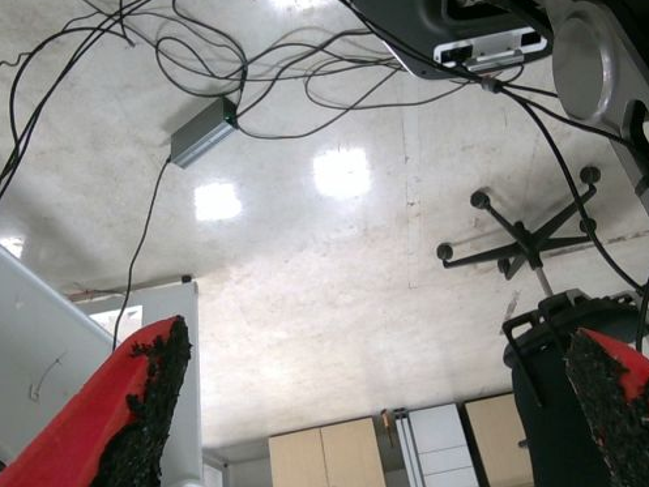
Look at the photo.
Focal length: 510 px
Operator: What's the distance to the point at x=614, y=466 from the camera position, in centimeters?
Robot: 8.7 cm
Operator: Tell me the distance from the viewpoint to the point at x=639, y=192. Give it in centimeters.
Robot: 42.2 cm
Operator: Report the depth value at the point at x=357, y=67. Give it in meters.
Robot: 1.298 m
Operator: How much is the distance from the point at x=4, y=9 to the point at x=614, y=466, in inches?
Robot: 51.5 in
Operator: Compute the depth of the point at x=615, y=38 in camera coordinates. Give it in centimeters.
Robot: 40.5 cm
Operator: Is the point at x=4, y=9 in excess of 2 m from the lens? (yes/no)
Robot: No
